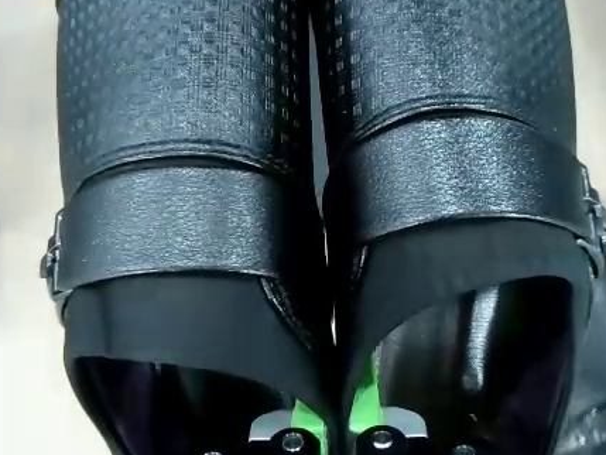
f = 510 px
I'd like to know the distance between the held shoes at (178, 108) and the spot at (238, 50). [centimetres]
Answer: 1.8 centimetres
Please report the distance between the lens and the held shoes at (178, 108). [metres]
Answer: 0.104 metres
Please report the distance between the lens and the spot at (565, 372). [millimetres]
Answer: 113 millimetres
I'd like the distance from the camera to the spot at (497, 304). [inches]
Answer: 4.9 inches
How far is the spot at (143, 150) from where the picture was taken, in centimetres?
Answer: 10.4 centimetres
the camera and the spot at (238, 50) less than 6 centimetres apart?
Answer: no
